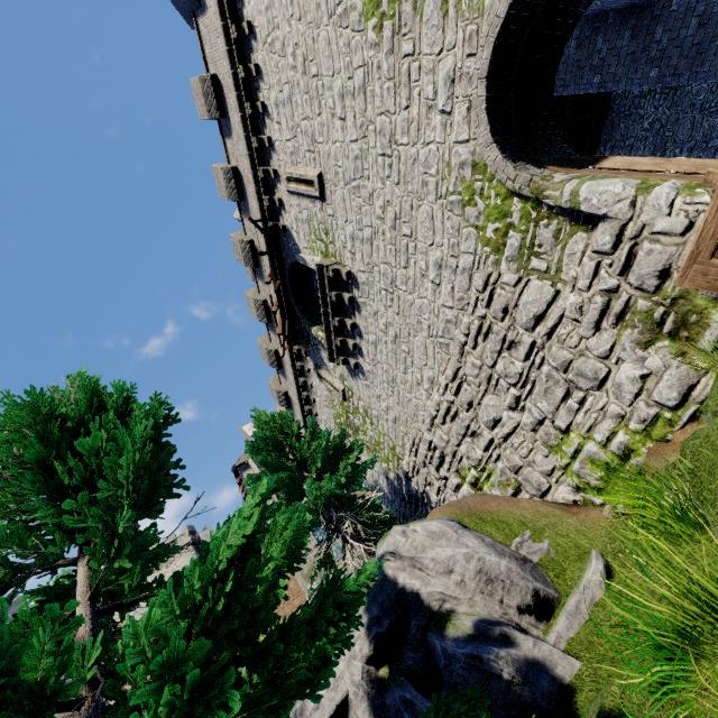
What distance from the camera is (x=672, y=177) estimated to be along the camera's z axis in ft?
17.1

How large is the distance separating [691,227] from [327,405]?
50.9 ft

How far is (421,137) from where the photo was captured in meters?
7.61

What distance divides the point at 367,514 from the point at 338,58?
41.8 ft

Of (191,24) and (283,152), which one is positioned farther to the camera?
(191,24)

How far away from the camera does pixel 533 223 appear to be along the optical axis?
6406 mm

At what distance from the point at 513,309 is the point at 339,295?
662 cm

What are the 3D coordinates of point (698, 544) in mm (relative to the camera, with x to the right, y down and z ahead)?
(3033, 1660, 3209)

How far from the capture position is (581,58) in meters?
11.0

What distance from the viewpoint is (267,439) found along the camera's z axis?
1332 cm

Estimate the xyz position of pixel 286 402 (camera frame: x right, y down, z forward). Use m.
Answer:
(-4.43, 2.64, 21.97)

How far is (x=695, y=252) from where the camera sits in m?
2.73

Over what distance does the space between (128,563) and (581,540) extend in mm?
6080

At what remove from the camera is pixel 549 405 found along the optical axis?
22.4 ft

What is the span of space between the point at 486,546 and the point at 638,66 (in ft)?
44.0

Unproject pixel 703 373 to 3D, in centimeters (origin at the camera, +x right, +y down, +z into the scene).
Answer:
(454, 18, 472)

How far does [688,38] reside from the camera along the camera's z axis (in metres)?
9.20

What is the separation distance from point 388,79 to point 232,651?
9630mm

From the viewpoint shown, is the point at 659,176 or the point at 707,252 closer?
the point at 707,252

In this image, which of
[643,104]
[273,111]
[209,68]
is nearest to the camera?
[273,111]

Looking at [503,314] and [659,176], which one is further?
[503,314]

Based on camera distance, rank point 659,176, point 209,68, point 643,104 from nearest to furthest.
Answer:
point 659,176 → point 209,68 → point 643,104

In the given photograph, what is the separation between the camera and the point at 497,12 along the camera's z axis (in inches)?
216
